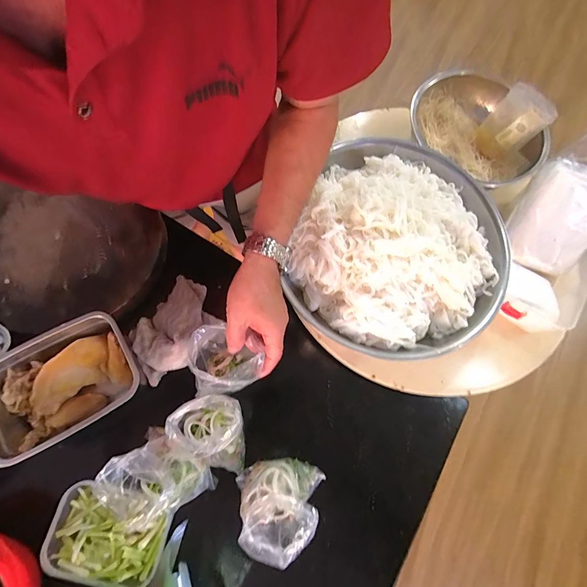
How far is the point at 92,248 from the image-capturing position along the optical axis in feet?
1.908

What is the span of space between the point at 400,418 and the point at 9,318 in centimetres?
65.6

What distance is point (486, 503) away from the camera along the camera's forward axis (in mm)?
1097

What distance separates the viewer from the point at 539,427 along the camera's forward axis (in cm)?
113.4

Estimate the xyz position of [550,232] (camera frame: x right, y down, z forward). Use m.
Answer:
(0.426, -0.100, 0.546)

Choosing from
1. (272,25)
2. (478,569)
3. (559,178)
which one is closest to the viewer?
(272,25)

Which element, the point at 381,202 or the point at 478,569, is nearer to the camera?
the point at 381,202

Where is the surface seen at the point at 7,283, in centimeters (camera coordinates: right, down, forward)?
(-47.4, -1.6, 54.6)

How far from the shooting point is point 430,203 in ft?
1.625

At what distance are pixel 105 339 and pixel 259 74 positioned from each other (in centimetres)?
46.7

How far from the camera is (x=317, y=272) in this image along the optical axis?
46.3 centimetres

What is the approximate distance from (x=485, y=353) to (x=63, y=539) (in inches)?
27.29

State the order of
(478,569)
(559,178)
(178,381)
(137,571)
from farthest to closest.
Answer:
(478,569) > (178,381) > (559,178) > (137,571)

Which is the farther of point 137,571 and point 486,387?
point 486,387

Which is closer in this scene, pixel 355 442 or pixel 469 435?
pixel 355 442

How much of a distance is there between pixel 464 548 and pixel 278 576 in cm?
86.3

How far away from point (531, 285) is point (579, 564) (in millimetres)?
1090

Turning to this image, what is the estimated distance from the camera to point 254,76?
0.812ft

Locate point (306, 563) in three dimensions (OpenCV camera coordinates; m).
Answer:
(0.021, 0.432, 0.527)

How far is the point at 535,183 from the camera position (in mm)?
560

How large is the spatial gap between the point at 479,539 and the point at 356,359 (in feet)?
3.285

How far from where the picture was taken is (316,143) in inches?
15.20

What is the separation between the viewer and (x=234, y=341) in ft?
1.354
